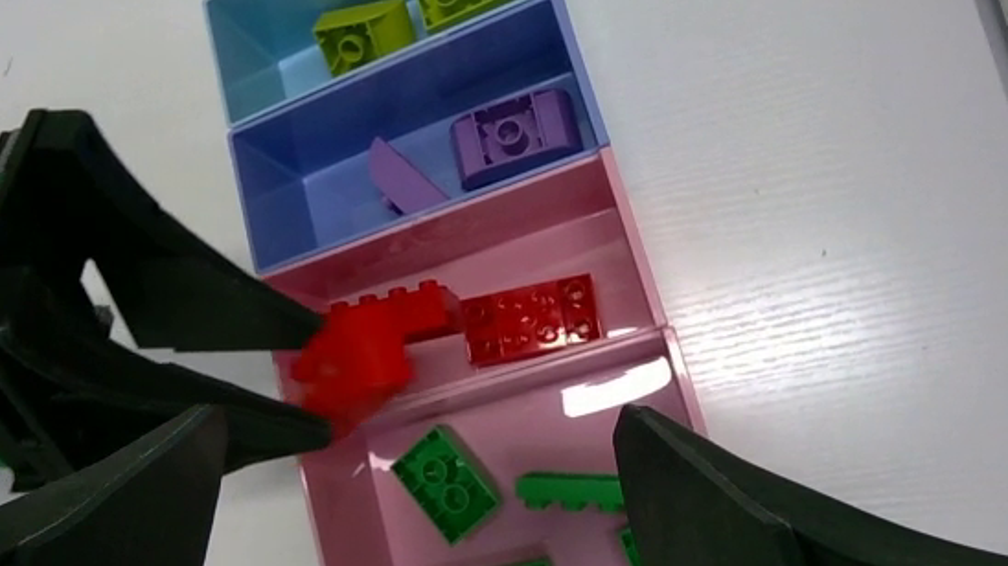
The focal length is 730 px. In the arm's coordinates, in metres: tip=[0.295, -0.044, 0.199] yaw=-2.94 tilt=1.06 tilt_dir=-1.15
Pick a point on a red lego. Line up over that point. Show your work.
Red lego: at (526, 322)
Where the gripper would land: (581, 426)
Offset right in the image ≈ -0.020 m
Offset up in the image ≈ 0.047 m
Image right, in the arm's axes = (cos(yaw), sin(yaw)) = (cos(-2.94), sin(-2.94)) = (-0.980, -0.200)
Image up, in the arm's axes = (-sin(yaw), cos(yaw)) = (0.200, -0.980)
Move = offset right · image right + offset up · image up = -0.020 · (-0.980, -0.200) + 0.047 · (0.200, -0.980) = (0.029, -0.042) m
New position = tip + move = (0.295, -0.044) + (0.029, -0.042) = (0.324, -0.086) m
Length of the move = √(0.029² + (-0.042)²) = 0.051 m
Already lined up (within 0.02 m)? 0.051 ≥ 0.02, so no
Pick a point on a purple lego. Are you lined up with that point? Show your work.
Purple lego: at (526, 131)
Where the gripper would land: (581, 426)
Offset right in the image ≈ -0.019 m
Offset up in the image ≈ 0.144 m
Image right, in the arm's axes = (cos(yaw), sin(yaw)) = (cos(-2.94), sin(-2.94)) = (-0.980, -0.200)
Image up, in the arm's axes = (-sin(yaw), cos(yaw)) = (0.200, -0.980)
Move = offset right · image right + offset up · image up = -0.019 · (-0.980, -0.200) + 0.144 · (0.200, -0.980) = (0.047, -0.137) m
New position = tip + move = (0.295, -0.044) + (0.047, -0.137) = (0.342, -0.181) m
Length of the move = √(0.047² + (-0.137)²) = 0.145 m
Lined up (within 0.02 m)? 0.145 ≥ 0.02, so no
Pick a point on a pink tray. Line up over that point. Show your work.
Pink tray: at (539, 414)
Where the gripper would land: (581, 426)
Offset right in the image ≈ -0.020 m
Offset up in the image ≈ 0.005 m
Image right, in the arm's axes = (cos(yaw), sin(yaw)) = (cos(-2.94), sin(-2.94)) = (-0.980, -0.200)
Image up, in the arm's axes = (-sin(yaw), cos(yaw)) = (0.200, -0.980)
Move = offset right · image right + offset up · image up = -0.020 · (-0.980, -0.200) + 0.005 · (0.200, -0.980) = (0.021, -0.001) m
New position = tip + move = (0.295, -0.044) + (0.021, -0.001) = (0.316, -0.045) m
Length of the move = √(0.021² + (-0.001)²) = 0.021 m
Already lined up (within 0.02 m)? 0.021 ≥ 0.02, so no
